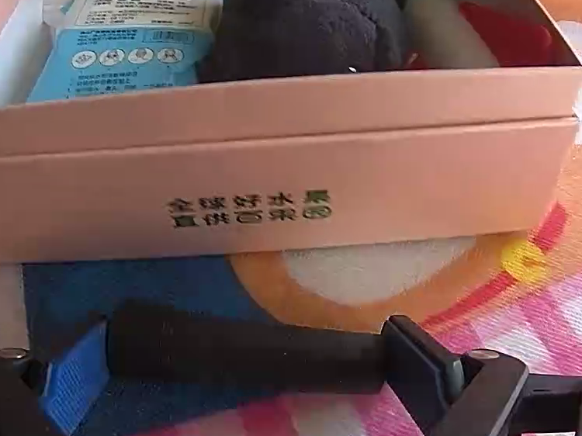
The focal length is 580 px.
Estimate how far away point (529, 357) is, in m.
0.15
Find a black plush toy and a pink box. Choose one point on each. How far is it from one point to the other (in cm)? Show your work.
Black plush toy: at (303, 8), depth ≈ 17.1 cm
Pink box: at (282, 163), depth ≈ 15.6 cm
Difference across the image ≈ 4.9 cm
Depth difference = 17.1 - 15.6 = 1.5 cm
Distance = sqrt(difference across the image^2 + depth difference^2) = sqrt(4.9^2 + 1.5^2) = 5.1 cm
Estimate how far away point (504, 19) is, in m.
0.18
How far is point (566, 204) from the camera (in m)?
0.19
